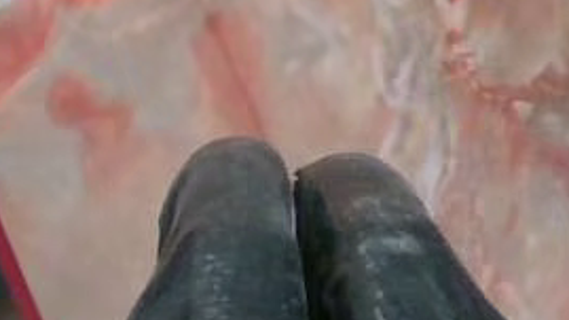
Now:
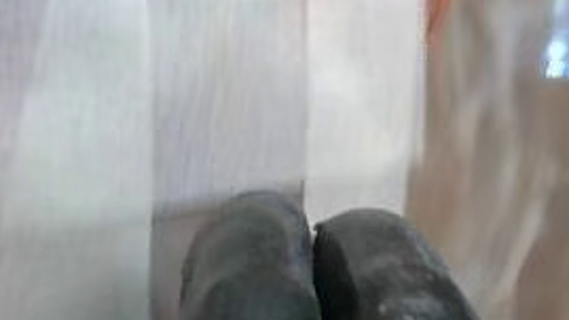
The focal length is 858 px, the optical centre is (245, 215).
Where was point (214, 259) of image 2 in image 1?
on the gripper
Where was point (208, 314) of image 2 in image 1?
on the gripper
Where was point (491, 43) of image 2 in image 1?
out of view
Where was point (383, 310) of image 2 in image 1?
on the gripper
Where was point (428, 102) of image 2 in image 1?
out of view
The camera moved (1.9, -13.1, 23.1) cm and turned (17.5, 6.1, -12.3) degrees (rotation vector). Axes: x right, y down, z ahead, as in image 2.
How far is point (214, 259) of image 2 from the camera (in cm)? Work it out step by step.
Same point in image 1: it moves with the camera, so can't triangulate
Estimated depth ≈ 8.8 cm
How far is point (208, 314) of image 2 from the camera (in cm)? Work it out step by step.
Same point in image 1: it moves with the camera, so can't triangulate
Estimated depth ≈ 7.1 cm
